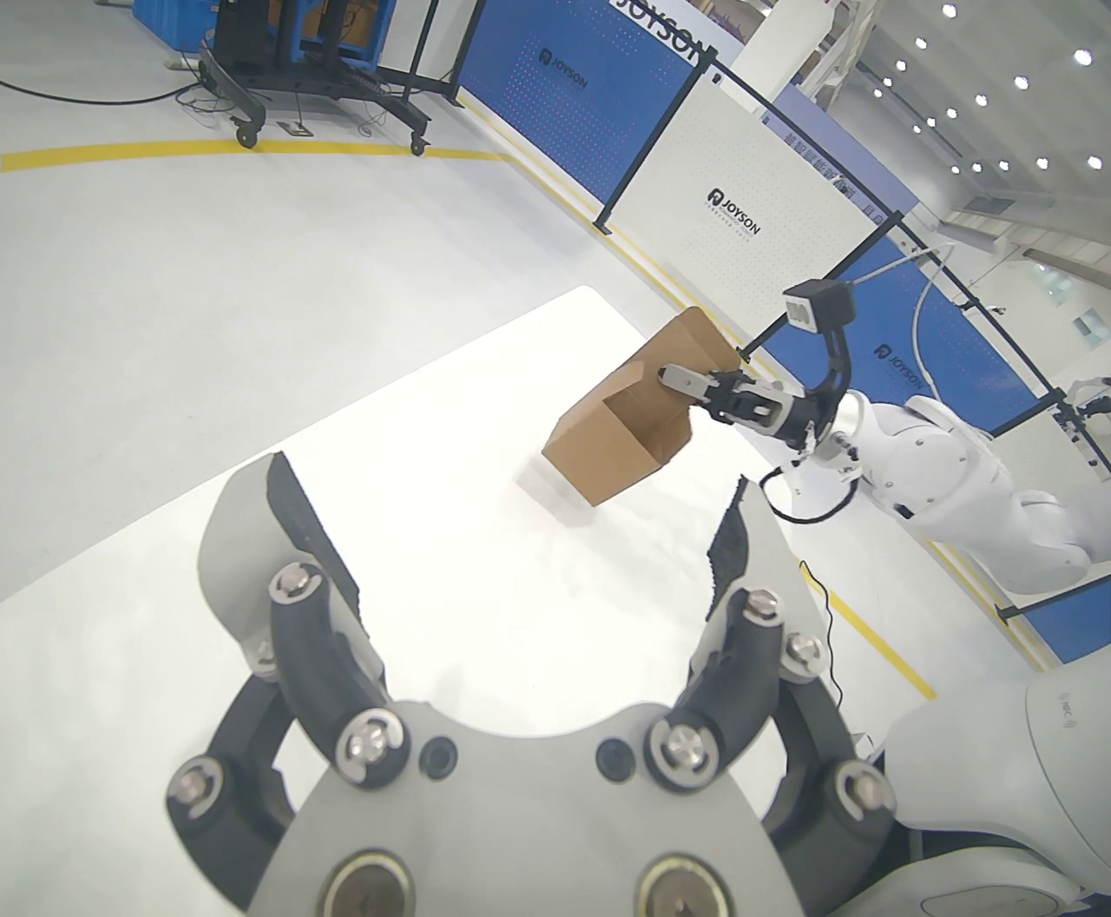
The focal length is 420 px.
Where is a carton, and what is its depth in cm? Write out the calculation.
Pixel: (608, 443)
Opposite edges: (567, 480), (726, 341)
Size in pixels = √((726 - 567)² + (480 - 341)²) = 211 px
Actual size ≈ 20.6 cm
Depth = focal length · actual size / size in pixels = 420 · 20.6 / 211 = 41.0 cm
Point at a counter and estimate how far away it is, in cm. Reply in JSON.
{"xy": [417, 556], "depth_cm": 34.5}
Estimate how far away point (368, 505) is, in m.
0.345
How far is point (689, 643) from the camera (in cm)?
45.8
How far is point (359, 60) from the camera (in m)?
2.252
